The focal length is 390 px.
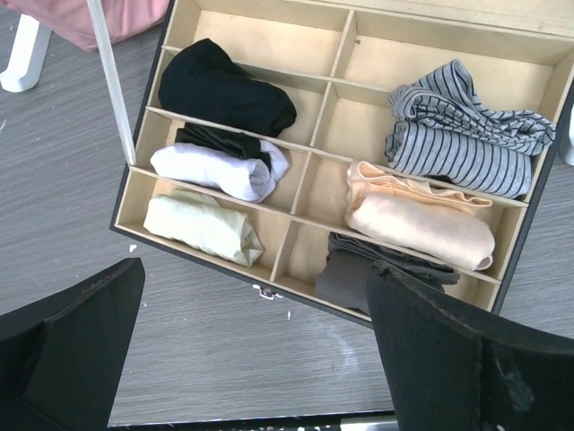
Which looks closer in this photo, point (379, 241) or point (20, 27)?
point (379, 241)

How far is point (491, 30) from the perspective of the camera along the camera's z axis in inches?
11.58

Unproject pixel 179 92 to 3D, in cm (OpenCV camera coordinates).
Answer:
(-9.1, -10.4, 32.2)

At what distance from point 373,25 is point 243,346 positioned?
0.32 metres

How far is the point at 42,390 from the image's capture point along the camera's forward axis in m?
0.08

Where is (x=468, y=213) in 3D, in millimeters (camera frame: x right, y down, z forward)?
(135, -2, 299)

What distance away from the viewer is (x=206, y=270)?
391 millimetres

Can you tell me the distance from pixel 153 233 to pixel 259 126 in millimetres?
139

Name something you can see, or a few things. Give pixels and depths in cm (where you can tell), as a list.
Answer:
- black band (221,139)
- black roll (224,90): 31.1 cm
- pale yellow roll (202,225): 34.0 cm

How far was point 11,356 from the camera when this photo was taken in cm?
6.8

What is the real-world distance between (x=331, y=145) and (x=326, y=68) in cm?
7.1

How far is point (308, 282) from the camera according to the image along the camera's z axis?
0.36m

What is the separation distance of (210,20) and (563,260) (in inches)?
15.06

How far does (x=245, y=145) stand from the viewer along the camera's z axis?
1.036 feet

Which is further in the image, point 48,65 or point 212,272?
point 48,65

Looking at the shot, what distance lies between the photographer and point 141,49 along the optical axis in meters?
0.41

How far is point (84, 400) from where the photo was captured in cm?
9.8

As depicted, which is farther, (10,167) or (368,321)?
(10,167)
